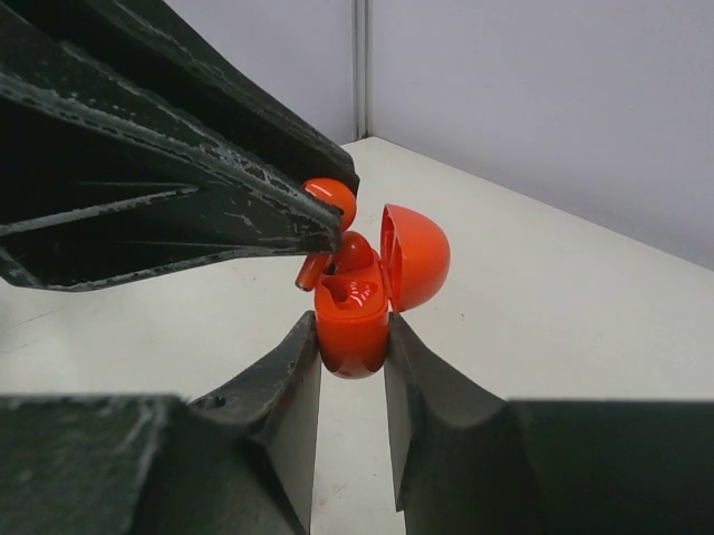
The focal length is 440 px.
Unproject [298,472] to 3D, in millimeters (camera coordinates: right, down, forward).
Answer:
(-12, 39, 84)

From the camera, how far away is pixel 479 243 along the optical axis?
22.04 inches

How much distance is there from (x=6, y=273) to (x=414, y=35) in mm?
790

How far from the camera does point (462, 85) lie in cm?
71.5

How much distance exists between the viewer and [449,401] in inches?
3.00

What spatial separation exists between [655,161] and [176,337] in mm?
592

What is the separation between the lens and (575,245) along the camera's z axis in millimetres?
555

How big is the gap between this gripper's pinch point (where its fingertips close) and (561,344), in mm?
333

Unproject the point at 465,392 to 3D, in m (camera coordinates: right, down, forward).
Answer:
(0.020, 0.023, 0.081)

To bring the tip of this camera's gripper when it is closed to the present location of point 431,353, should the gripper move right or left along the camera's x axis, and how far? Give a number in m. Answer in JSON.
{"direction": "right", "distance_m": 0.019}

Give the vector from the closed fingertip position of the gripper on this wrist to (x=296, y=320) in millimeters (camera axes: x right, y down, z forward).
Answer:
(-62, 33, 294)

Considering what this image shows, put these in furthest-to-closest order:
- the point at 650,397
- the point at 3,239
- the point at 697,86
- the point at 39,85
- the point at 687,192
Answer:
the point at 687,192, the point at 697,86, the point at 650,397, the point at 3,239, the point at 39,85

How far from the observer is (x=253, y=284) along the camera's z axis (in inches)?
19.41

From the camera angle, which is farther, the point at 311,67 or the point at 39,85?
the point at 311,67

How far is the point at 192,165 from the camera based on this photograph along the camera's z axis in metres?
0.092

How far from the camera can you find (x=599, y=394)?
36.5 centimetres

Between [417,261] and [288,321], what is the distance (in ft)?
1.135

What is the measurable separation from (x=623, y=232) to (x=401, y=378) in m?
0.618

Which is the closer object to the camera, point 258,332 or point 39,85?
point 39,85

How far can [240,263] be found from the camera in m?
0.527

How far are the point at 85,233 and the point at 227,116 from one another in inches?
1.89

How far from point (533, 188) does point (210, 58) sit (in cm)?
66.2

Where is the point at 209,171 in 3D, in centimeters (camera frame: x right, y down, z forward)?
(-3.2, -2.1, 9.3)

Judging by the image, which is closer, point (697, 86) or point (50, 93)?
point (50, 93)

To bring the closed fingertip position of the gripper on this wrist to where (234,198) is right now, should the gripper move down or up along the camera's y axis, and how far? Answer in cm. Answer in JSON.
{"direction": "up", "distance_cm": 3.4}

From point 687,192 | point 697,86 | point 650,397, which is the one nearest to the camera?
point 650,397

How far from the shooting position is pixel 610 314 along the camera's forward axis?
0.447 metres
